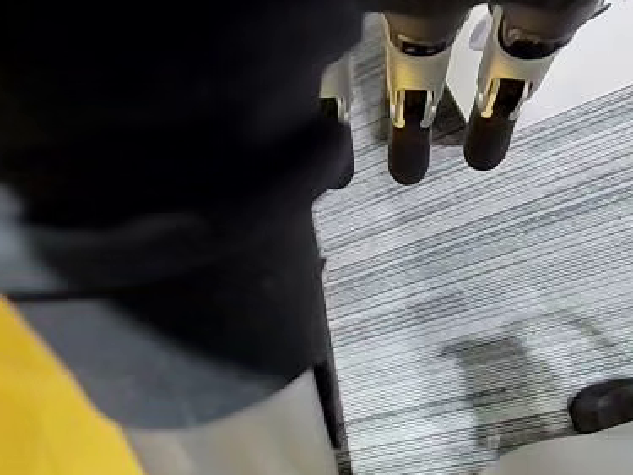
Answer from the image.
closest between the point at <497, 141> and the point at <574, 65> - the point at <497, 141>
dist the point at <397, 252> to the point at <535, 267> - 16.4 centimeters
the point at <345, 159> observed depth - 6.3 centimeters
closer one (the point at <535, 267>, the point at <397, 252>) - the point at <535, 267>
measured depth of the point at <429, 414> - 55.7 centimeters
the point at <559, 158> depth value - 53.5 centimeters
